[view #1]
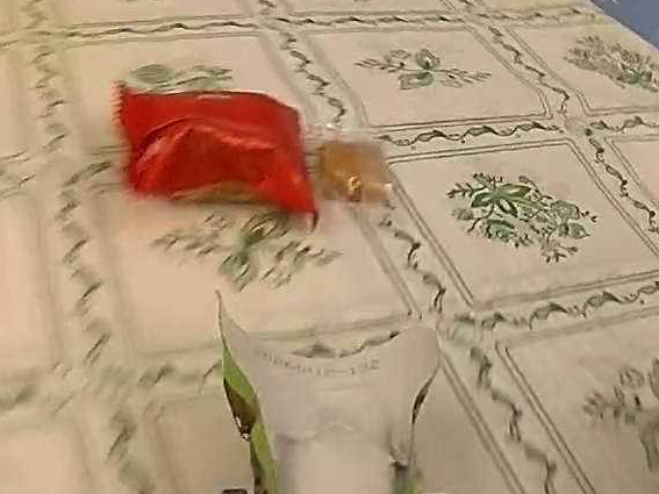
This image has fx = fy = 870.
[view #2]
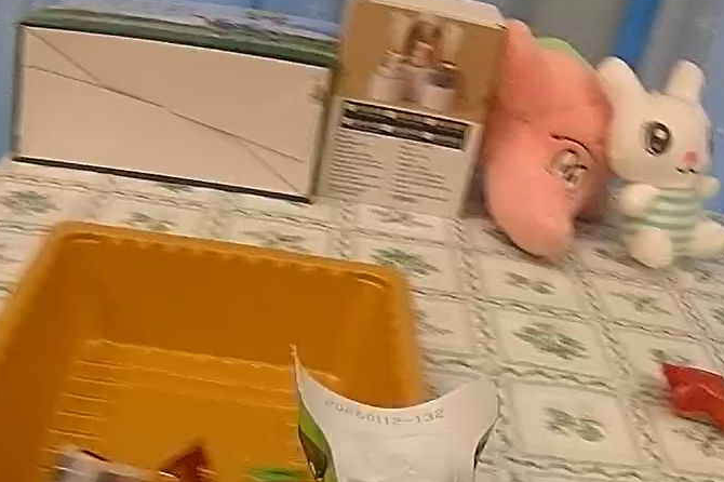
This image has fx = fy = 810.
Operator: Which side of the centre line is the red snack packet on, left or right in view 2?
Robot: Right
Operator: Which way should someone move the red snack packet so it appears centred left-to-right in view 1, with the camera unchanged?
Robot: Right
